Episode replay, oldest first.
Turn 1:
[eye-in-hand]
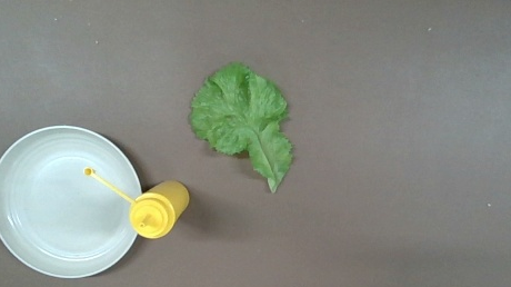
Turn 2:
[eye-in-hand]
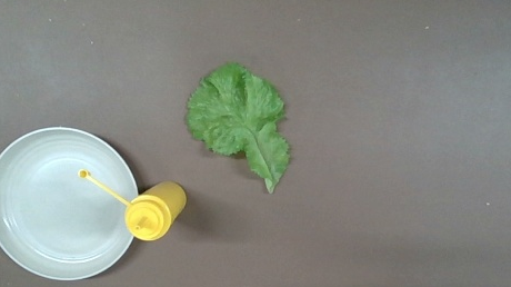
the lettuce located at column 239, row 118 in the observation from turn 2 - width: 14.6 cm
